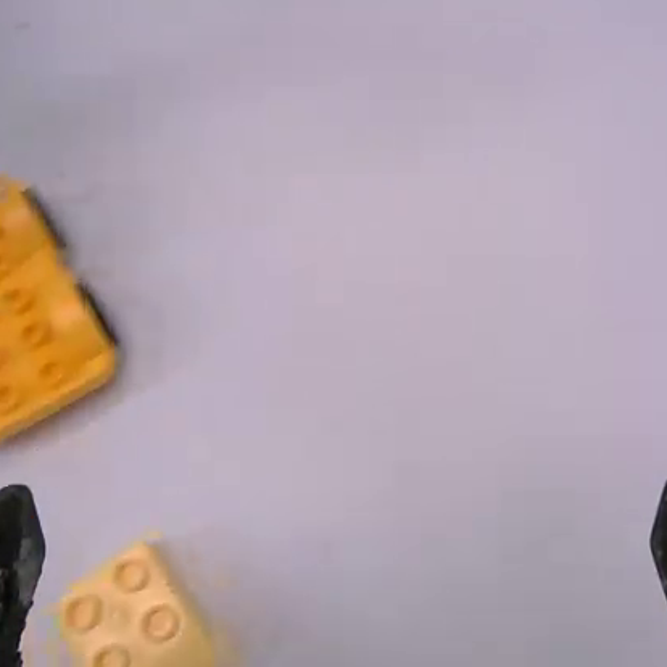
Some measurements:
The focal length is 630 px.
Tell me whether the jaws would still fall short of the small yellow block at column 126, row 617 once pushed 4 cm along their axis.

Yes

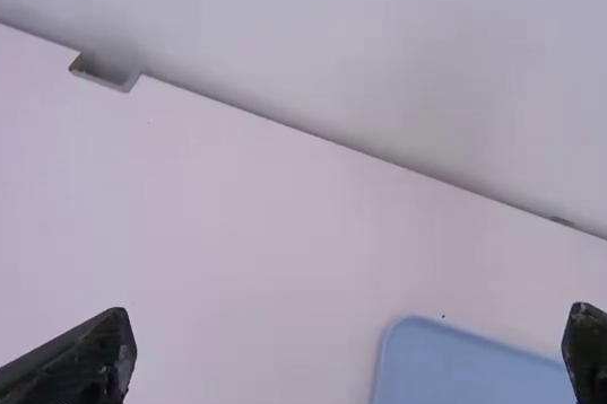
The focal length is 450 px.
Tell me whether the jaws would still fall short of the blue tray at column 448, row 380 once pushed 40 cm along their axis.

No

